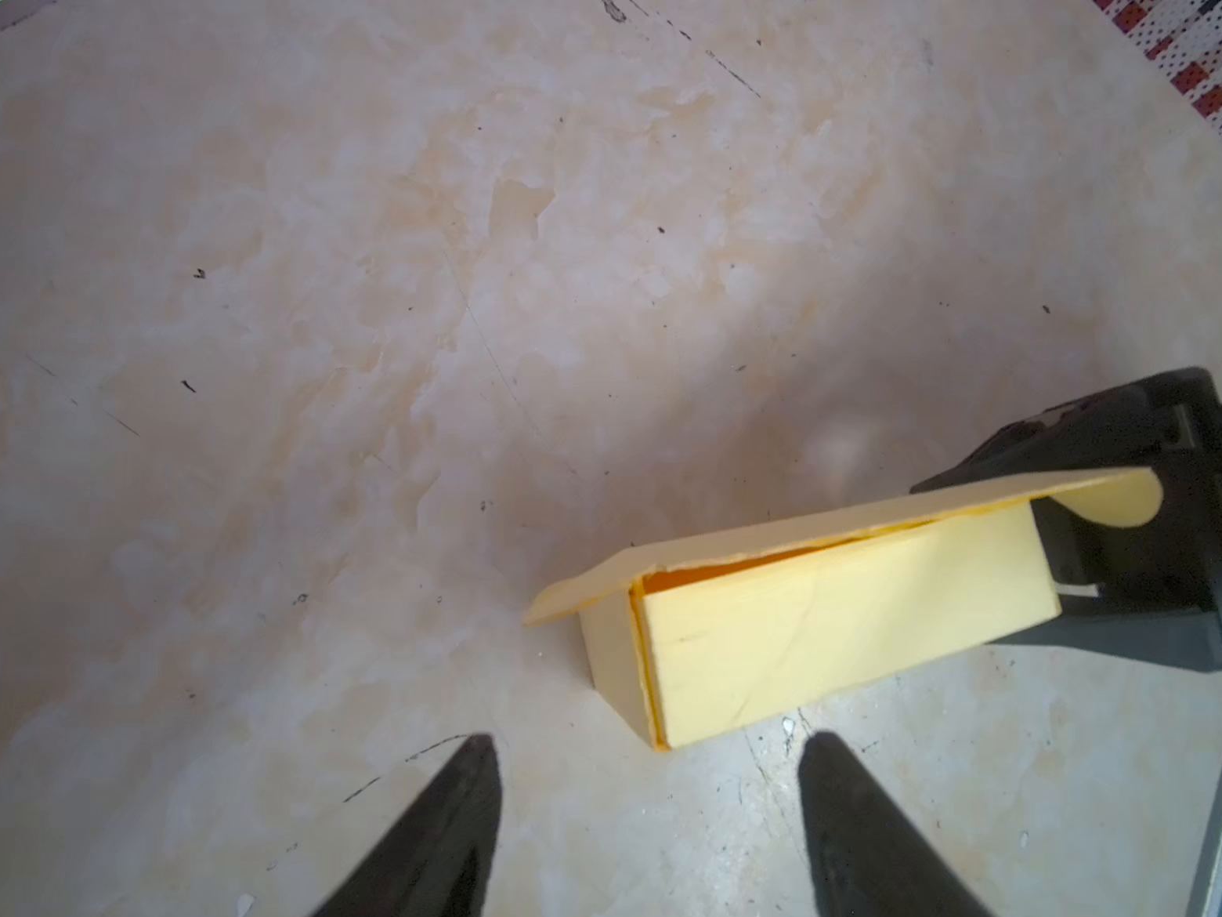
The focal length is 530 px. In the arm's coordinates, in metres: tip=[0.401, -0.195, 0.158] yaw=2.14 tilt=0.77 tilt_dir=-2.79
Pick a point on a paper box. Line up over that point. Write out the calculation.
Paper box: at (738, 621)
Spot straight below the gripper: (578, 687)
Offset right in the picture ≈ 0.034 m
Offset up in the picture ≈ 0.025 m
Picture right, in the arm's axes = (cos(yaw), sin(yaw)) = (cos(2.14), sin(2.14)) = (-0.539, 0.842)
Picture up, in the arm's axes = (-sin(yaw), cos(yaw)) = (-0.842, -0.539)
Move = offset right × picture right + offset up × picture up = 0.034 × (-0.539, 0.842) + 0.025 × (-0.842, -0.539) = (-0.039, 0.015) m
Target = tip + move = (0.401, -0.195) + (-0.039, 0.015) = (0.362, -0.180) m
Length of the move = √((-0.039)² + 0.015²) = 0.042 m
Lined up before moving (within 0.02 m)? 0.042 ≥ 0.02, so no
